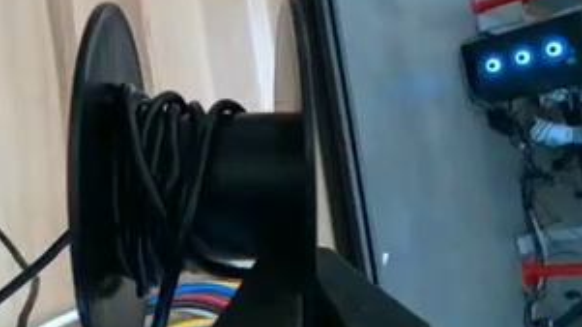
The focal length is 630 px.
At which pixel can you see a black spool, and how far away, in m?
(95, 188), 0.105 m

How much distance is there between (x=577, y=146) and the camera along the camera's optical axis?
11.321ft

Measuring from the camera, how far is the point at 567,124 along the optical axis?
3.366 metres

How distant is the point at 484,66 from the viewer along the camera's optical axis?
108.27 inches

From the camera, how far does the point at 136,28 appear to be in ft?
1.066

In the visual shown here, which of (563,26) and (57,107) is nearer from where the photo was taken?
(57,107)

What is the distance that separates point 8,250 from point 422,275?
2.106 meters

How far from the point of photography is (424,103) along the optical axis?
2.441 metres

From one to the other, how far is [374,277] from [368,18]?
186.6 cm

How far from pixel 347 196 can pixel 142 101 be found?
328mm

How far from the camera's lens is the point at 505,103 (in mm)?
3021

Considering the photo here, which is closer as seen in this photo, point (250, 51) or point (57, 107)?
point (57, 107)

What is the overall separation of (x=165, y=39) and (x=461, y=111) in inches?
98.51

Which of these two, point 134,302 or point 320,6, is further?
point 320,6

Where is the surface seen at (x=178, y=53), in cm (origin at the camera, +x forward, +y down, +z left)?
(34.8, -6.2, 6.4)

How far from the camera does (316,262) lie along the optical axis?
0.302 ft

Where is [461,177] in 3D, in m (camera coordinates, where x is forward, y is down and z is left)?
(2.623, 0.054, -0.690)

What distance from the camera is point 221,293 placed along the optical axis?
332 mm
